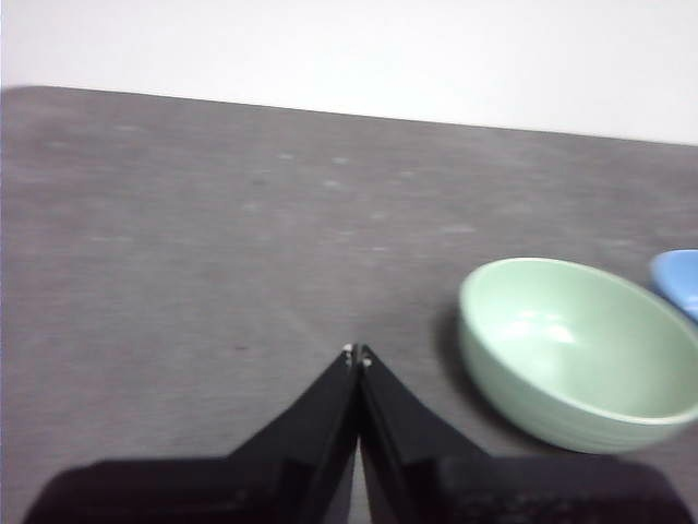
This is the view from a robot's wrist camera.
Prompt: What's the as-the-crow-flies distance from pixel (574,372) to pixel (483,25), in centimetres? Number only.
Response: 59

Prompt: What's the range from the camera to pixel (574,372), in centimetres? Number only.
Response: 32

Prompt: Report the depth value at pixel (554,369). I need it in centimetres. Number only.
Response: 32

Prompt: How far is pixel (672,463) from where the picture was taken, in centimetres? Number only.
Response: 28

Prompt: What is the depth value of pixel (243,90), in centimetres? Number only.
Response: 73

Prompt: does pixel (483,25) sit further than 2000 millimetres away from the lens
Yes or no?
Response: no

